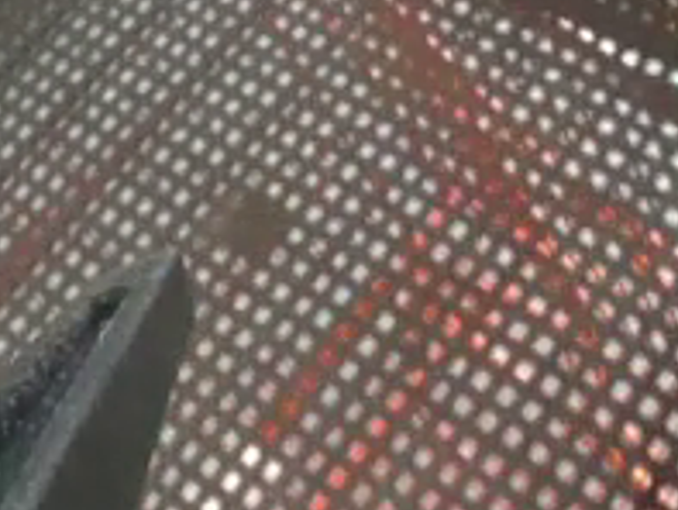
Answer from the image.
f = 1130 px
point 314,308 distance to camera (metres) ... 0.42
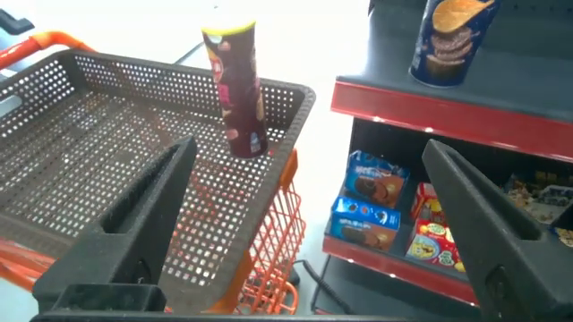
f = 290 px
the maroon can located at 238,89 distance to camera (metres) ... 0.36
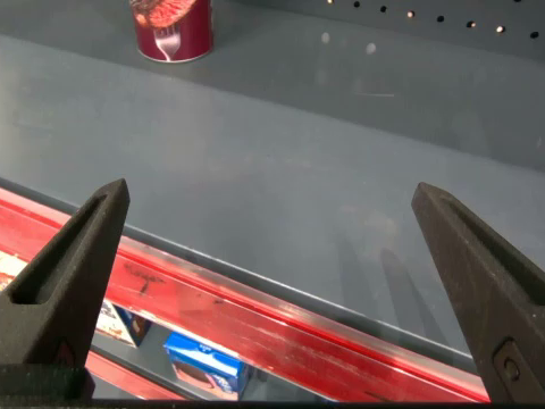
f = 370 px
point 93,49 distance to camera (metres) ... 0.29
